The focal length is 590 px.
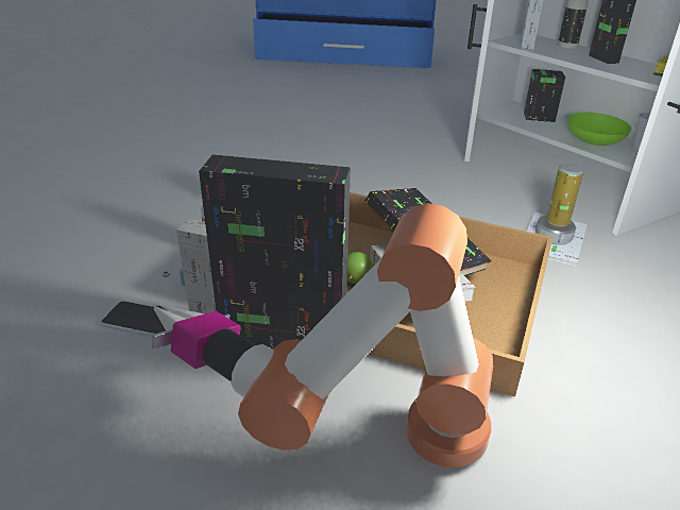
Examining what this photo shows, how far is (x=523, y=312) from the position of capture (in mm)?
1101

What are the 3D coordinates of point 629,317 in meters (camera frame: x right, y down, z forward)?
(0.555, 0.119, 1.100)

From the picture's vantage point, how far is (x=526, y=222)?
1.392 meters

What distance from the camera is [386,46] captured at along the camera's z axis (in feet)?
7.796

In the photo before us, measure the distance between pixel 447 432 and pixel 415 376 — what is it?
0.583 ft

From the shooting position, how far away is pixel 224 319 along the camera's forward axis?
85.6cm

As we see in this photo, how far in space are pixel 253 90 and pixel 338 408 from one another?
59.19 inches

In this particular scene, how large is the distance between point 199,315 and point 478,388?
40.9 centimetres

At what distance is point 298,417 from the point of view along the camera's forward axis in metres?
0.687

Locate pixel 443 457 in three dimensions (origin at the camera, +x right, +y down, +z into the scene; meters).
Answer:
(0.143, 0.279, 0.805)

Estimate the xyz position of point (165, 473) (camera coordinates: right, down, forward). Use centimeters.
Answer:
(-23.4, 29.4, 81.0)

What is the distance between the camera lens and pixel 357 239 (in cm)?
130.7

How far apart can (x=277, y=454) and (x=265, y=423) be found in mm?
147

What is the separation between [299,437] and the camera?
0.707m

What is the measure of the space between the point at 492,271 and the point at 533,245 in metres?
0.102

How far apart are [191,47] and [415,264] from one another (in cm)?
223.3

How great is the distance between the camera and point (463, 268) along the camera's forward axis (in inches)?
41.44

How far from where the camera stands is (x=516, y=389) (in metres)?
0.919
